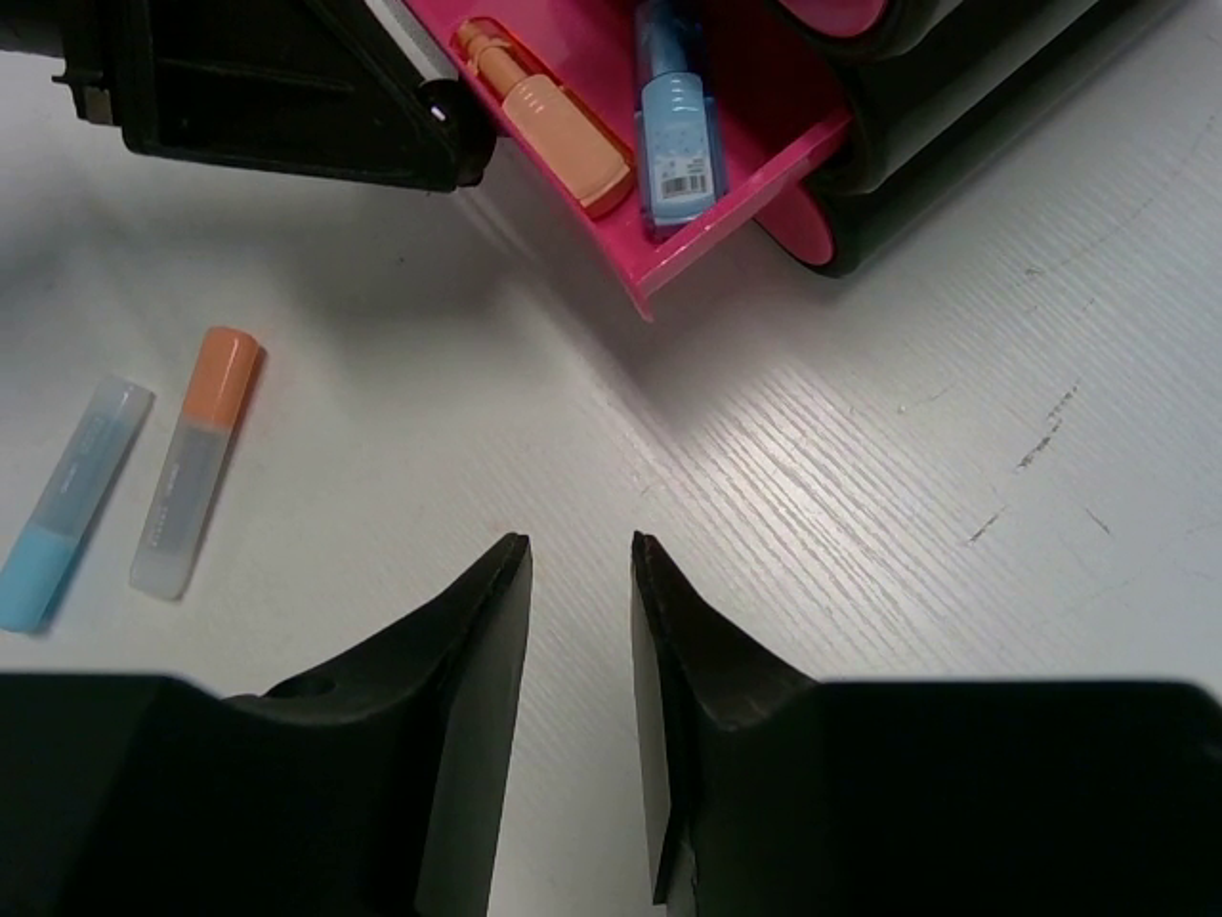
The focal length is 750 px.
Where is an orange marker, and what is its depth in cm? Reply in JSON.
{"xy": [163, 564], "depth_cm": 31.6}
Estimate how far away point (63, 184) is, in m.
0.377
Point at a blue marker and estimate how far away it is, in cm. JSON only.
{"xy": [41, 558], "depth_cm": 32.1}
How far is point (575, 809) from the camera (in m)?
0.276
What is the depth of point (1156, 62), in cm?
28.6
